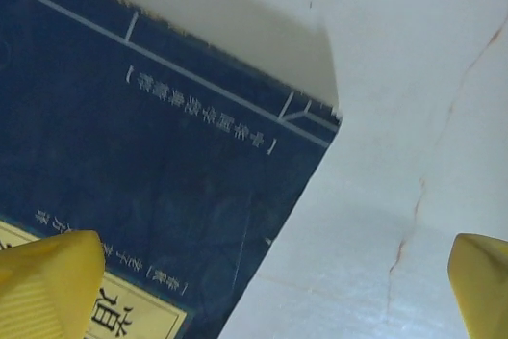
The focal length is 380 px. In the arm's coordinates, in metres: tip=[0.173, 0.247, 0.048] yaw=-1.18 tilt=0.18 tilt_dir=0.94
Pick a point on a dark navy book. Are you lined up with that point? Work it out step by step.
Dark navy book: pixel (112, 124)
Spot straight below the gripper: (283, 206)
Offset right in the picture ≈ -0.052 m
Offset up in the picture ≈ 0.024 m
Picture right, in the arm's axes = (cos(yaw), sin(yaw)) = (cos(-1.18), sin(-1.18)) = (0.381, -0.925)
Picture up, in the arm's axes = (-sin(yaw), cos(yaw)) = (0.925, 0.381)
Move = offset right × picture right + offset up × picture up = -0.052 × (0.381, -0.925) + 0.024 × (0.925, 0.381) = (0.002, 0.057) m
Target = tip + move = (0.173, 0.247) + (0.002, 0.057) = (0.175, 0.304) m
Length of the move = √(0.002² + 0.057²) = 0.057 m
Lined up (within 0.02 m)? 0.057 ≥ 0.02, so no
